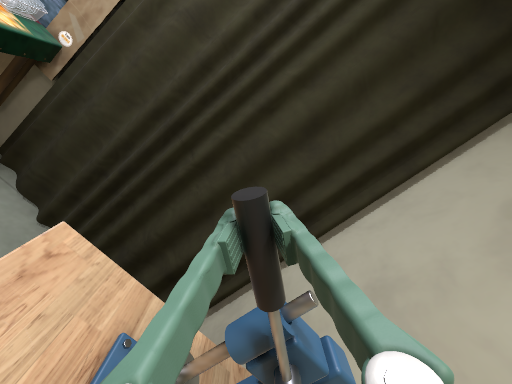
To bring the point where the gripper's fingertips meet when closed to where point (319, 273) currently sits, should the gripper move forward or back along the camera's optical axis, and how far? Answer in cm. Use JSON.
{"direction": "back", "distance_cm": 7.5}

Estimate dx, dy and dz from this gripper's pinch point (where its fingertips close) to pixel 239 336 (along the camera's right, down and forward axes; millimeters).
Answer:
(-17, 119, 51)

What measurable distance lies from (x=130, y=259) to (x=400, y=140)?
1.252 m

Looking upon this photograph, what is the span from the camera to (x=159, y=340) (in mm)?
83

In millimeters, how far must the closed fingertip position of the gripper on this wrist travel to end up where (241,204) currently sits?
40

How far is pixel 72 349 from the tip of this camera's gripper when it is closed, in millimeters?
290

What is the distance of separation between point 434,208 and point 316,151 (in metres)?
0.419

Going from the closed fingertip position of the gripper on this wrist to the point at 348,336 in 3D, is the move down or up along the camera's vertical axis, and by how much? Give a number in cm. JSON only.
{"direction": "down", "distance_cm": 2.8}

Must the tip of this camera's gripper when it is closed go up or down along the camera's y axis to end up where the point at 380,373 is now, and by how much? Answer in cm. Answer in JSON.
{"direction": "down", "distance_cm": 2.2}

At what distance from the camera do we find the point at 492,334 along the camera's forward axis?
407mm

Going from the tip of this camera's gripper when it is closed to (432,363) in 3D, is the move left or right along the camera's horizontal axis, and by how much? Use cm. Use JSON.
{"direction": "right", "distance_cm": 4.6}

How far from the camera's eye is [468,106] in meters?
0.764

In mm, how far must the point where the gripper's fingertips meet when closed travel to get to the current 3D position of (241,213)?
35

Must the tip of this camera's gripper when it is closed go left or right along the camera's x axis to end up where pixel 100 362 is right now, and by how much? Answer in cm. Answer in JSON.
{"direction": "left", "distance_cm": 19.6}

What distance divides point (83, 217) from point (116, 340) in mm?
1094

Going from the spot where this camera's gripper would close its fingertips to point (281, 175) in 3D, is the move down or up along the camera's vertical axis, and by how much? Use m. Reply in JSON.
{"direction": "up", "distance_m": 0.092}

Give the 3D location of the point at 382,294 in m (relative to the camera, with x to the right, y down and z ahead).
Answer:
(0.329, 0.267, 0.592)

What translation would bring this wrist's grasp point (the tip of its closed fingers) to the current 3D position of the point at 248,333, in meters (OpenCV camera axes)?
(-0.008, 0.114, 0.048)

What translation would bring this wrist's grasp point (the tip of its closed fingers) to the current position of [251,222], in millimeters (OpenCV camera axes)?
(-4, -5, -32)

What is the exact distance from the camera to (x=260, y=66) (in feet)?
2.952
